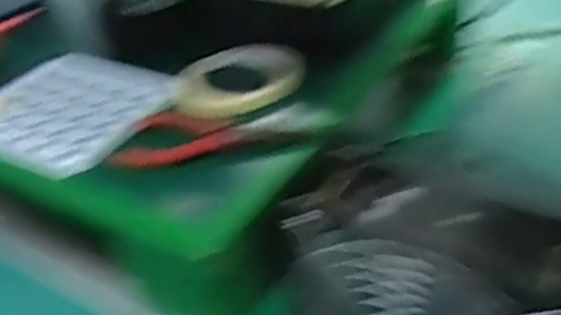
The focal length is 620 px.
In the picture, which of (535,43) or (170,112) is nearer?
(170,112)

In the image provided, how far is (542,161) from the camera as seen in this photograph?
2.128 feet

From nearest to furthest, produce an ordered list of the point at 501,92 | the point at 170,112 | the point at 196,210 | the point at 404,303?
the point at 404,303 < the point at 196,210 < the point at 170,112 < the point at 501,92

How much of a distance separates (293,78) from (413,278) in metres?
0.244

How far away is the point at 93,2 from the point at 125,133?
0.705ft

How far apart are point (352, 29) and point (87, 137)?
243mm

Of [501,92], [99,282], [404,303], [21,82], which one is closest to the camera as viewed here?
[404,303]

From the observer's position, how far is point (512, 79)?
0.641m

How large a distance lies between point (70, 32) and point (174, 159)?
27.3 cm

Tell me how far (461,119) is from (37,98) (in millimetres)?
409

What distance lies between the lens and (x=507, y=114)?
64.3cm

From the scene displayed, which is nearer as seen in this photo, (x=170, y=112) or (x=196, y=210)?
(x=196, y=210)

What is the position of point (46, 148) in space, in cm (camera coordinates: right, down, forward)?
(-19.1, -0.7, 50.4)

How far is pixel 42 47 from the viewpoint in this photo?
2.021 ft

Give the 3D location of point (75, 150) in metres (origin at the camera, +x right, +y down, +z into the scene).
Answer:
(-0.159, -0.005, 0.480)

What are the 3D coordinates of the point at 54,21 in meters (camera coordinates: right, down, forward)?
(-0.231, -0.139, 0.629)

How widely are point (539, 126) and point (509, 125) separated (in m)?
0.033

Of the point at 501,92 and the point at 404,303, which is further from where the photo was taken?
the point at 501,92

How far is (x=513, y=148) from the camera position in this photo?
25.49 inches

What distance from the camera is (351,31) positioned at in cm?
53.9

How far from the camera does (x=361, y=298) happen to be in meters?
0.322

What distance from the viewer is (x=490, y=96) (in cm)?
63.9

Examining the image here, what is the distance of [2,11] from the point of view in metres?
0.679
